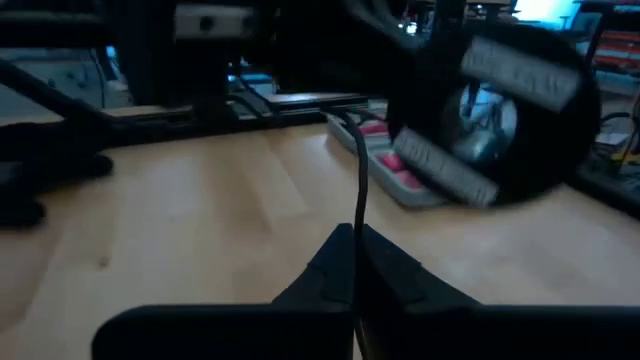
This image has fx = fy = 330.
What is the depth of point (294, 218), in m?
0.309
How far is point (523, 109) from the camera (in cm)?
10.3
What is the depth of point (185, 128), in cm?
45.7
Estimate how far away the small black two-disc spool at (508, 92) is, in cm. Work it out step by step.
True span ≈ 6.1 cm
Endpoints: (445, 193), (548, 31)
Span in the image = √((548 - 445)² + (193 - 31)²) = 192 px
Depth = focal length · true span / span in the image = 330 · 6.1 / 192 = 10.5 cm
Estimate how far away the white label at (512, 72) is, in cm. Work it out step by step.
True span ≈ 3.4 cm
Endpoints: (465, 55), (574, 94)
Span in the image = √((574 - 465)² + (94 - 55)²) = 116 px
Depth = focal length · true span / span in the image = 330 · 3.4 / 116 = 9.7 cm
